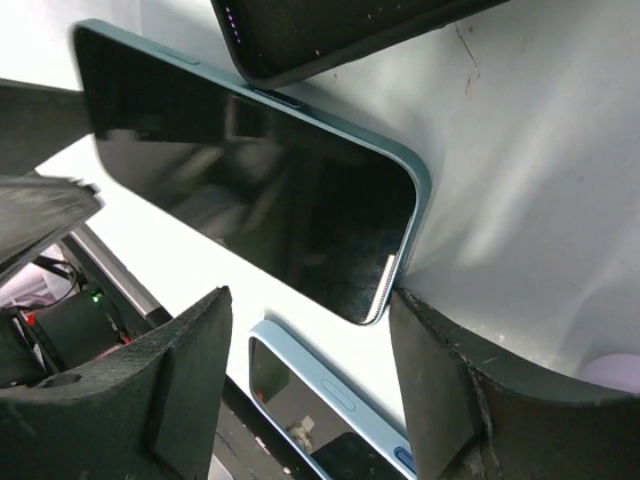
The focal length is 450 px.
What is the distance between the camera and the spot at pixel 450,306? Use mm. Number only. 138
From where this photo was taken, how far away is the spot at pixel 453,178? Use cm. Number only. 11.8
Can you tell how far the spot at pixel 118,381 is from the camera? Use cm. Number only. 7.3
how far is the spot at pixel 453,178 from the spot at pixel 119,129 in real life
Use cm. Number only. 13.6
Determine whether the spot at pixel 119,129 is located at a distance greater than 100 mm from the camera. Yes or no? Yes
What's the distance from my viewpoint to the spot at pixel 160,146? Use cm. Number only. 17.4
